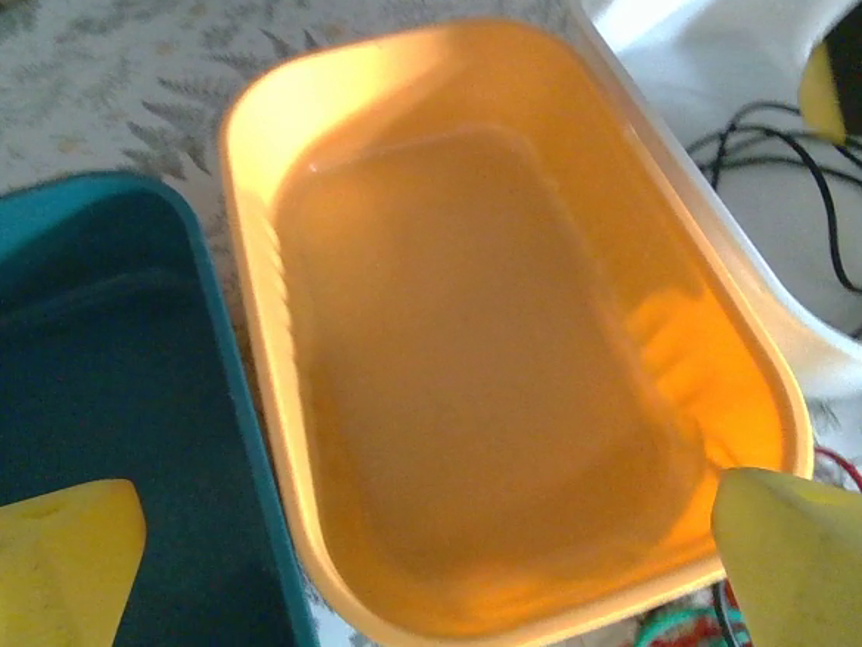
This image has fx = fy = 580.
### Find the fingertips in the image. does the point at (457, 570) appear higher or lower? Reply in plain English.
The point at (457, 570) is lower in the image.

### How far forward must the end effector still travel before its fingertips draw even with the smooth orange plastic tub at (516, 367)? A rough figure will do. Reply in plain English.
Along where the gripper points, the separation between its tips and the smooth orange plastic tub at (516, 367) is 14 cm.

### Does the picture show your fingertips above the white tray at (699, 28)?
No.

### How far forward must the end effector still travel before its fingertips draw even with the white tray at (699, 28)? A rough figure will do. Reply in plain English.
Along where the gripper points, the separation between its tips and the white tray at (699, 28) is 31 cm.

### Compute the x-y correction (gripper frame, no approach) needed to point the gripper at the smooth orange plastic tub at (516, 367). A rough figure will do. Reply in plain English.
To line the gripper up with the smooth orange plastic tub at (516, 367) in its own frame, it should move 4 cm right and 7 cm down.

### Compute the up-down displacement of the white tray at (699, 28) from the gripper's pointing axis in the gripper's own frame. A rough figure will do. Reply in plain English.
In tool coordinates, the vertical delta from the gripper's pointing axis to the white tray at (699, 28) is 7 cm up.

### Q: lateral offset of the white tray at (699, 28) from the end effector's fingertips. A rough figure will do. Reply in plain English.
For the fingers to line up with the white tray at (699, 28), the hand should shift 17 cm right.

